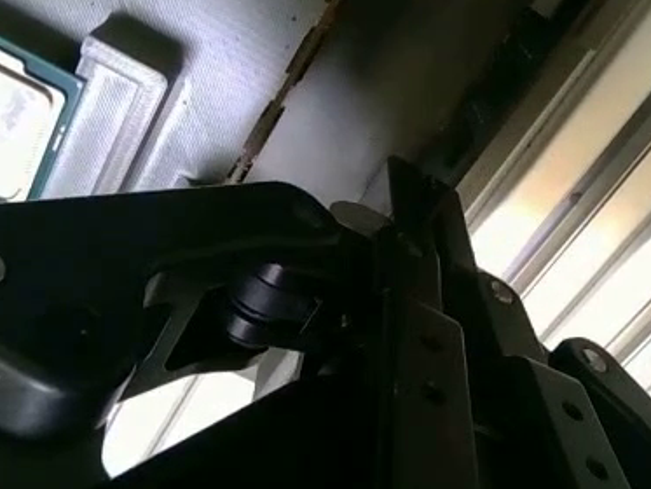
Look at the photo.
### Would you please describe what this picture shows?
A black mechanical gripper fills much of the foreground, with a pale textured surface, a partly visible green-edged chip-like item at the left, and bright slatted panels at the right.

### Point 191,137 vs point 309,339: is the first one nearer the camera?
no

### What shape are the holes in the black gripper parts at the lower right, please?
The holes look round.

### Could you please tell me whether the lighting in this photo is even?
No, the lighting is uneven, with very bright patches and deep shadows.

